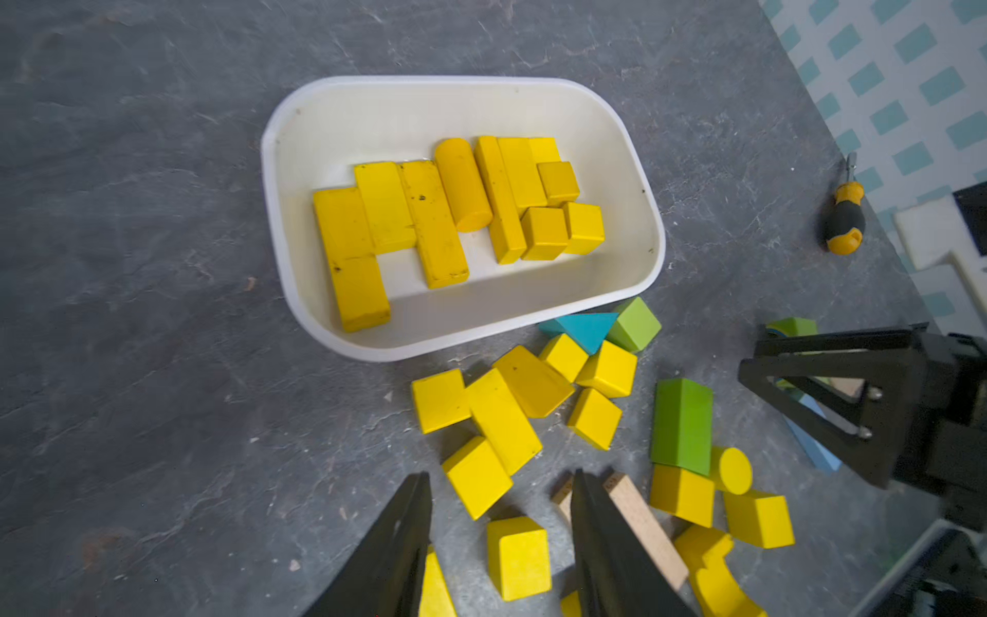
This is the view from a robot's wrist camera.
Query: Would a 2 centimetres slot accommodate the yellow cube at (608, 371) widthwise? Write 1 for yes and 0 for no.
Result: 0
